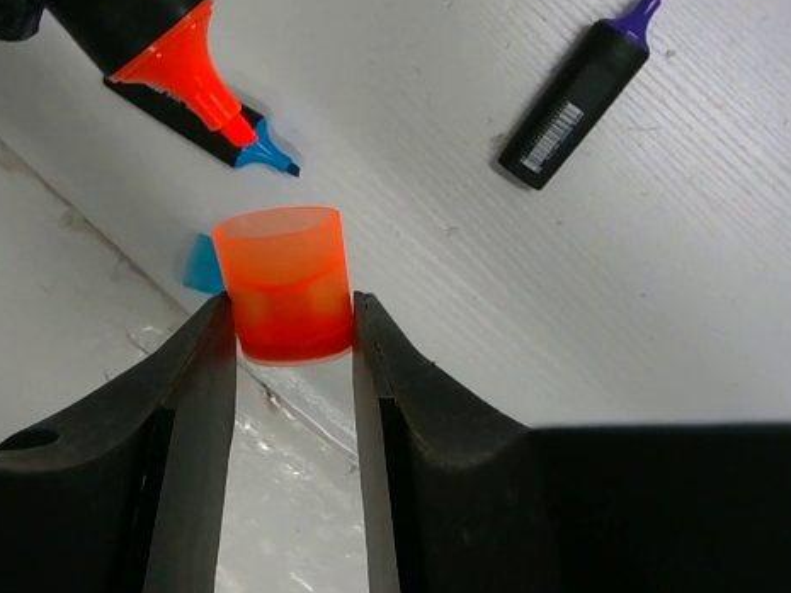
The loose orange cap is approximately 24mm in width.
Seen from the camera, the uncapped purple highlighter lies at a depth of 286mm.
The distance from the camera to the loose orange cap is 134mm.
